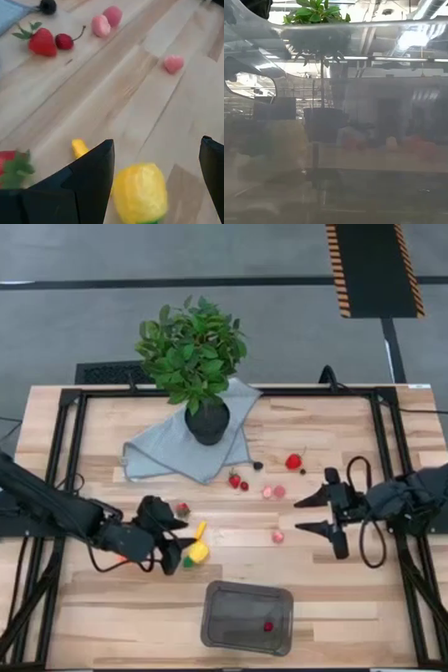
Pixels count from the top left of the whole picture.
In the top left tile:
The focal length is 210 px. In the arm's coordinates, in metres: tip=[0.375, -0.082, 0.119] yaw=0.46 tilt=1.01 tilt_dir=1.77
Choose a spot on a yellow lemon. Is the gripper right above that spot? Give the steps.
Yellow lemon: at (139, 192)
Going straight down, the gripper lands at: (98, 198)
Gap right in the picture ~ 0.023 m
Gap up in the picture ~ -0.003 m
Picture right, in the arm's axes = (cos(yaw), sin(yaw)) = (cos(0.46), sin(0.46)) = (0.896, 0.444)
Picture up, in the arm's axes = (-sin(yaw), cos(yaw)) = (-0.444, 0.896)
Move = gap right * picture right + gap up * picture up = 0.023 * (0.896, 0.444) + (-0.003) * (-0.444, 0.896) = (0.022, 0.008) m
New position = tip + move = (0.375, -0.082) + (0.022, 0.008) = (0.397, -0.074) m
Distance to move = sqrt(0.022**2 + 0.008**2) = 0.023 m
Lined up (within 0.02 m)? 0.023 >= 0.02, so no
